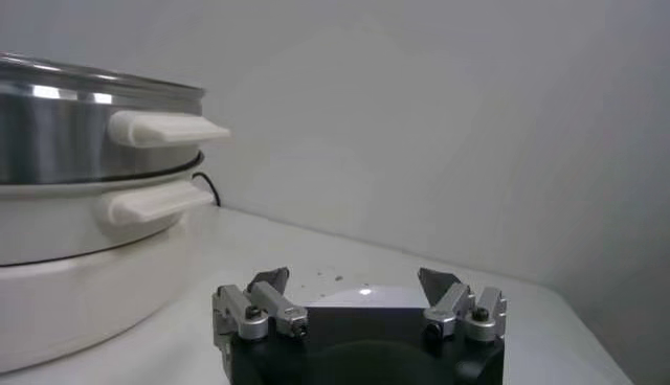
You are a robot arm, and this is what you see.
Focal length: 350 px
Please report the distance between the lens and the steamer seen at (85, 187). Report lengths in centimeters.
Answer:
I'd say 23.3 cm.
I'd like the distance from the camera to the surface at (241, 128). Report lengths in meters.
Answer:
It's roughly 0.629 m from the lens.
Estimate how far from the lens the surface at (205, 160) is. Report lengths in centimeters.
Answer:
I'd estimate 66.0 cm.
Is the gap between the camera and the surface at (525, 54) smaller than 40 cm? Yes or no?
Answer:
no
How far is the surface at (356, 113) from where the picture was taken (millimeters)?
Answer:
576 mm.
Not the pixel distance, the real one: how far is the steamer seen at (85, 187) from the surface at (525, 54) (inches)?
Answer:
Roughly 21.8 in in a straight line.
